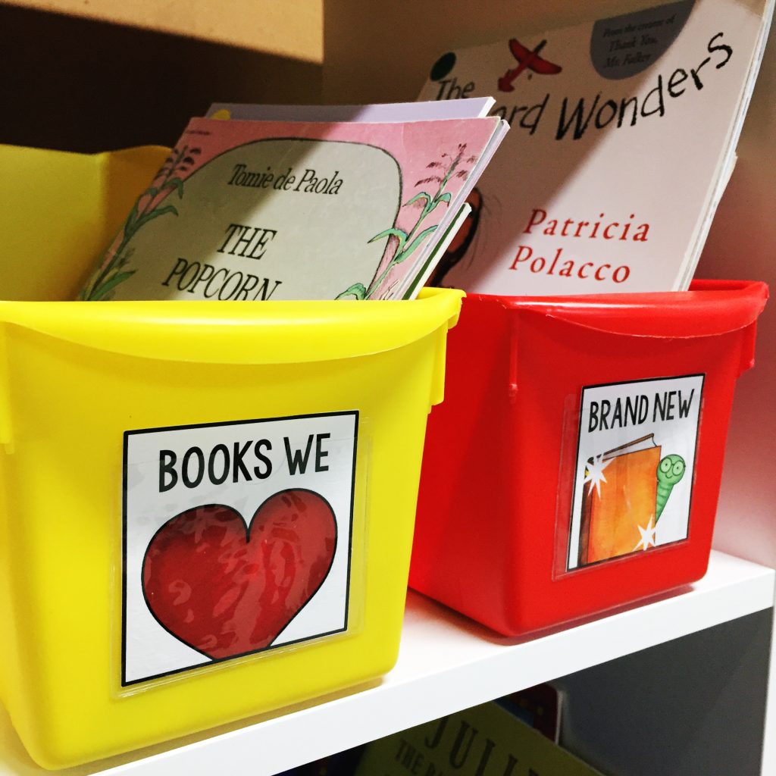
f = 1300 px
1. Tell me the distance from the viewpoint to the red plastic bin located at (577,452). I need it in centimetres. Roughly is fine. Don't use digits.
sixty-five centimetres
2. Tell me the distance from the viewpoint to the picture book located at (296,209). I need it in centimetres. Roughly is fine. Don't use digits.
seventy-four centimetres
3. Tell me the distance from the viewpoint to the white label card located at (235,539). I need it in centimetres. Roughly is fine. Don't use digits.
fifty-seven centimetres
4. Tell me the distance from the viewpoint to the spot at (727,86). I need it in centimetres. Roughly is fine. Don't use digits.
seventy-four centimetres
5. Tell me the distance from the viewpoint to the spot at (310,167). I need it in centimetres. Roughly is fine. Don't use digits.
seventy-five centimetres
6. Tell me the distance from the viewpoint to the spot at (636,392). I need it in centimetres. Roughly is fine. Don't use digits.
sixty-seven centimetres
